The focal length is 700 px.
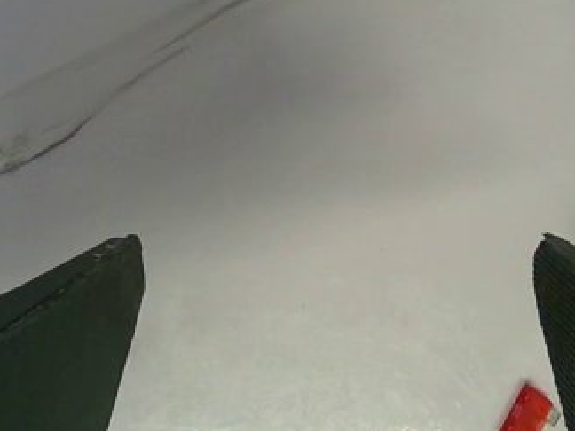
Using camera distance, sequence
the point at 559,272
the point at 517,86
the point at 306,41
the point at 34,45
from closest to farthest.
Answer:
the point at 559,272
the point at 34,45
the point at 306,41
the point at 517,86

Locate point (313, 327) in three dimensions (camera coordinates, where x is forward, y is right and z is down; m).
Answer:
(0.200, 0.008, 0.031)

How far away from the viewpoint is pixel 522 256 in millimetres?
222

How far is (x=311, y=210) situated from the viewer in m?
0.196

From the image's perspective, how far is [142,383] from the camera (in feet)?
0.611

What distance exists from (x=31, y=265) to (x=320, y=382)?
0.279 ft

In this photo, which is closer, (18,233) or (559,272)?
(559,272)

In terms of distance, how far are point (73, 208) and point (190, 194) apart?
2.9 cm

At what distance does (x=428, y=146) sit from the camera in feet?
0.676

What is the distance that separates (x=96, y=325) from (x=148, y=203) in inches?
2.07

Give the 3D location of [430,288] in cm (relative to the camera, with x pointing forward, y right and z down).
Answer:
(21.2, 4.4, 2.2)

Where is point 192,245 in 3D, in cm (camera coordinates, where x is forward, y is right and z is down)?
(18.6, -2.5, 0.8)

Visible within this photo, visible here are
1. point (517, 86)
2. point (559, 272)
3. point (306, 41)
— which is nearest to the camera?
point (559, 272)

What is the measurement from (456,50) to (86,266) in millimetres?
130

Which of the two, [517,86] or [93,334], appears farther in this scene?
[517,86]

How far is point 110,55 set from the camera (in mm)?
174

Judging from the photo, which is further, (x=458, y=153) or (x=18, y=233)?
(x=458, y=153)

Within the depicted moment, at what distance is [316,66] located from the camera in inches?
7.54

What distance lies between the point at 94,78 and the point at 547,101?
0.140m

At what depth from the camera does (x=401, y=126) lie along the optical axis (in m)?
0.202

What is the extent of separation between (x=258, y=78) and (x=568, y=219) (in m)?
0.116

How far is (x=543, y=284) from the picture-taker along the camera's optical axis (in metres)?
0.142

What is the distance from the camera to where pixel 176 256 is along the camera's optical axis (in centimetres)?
18.5
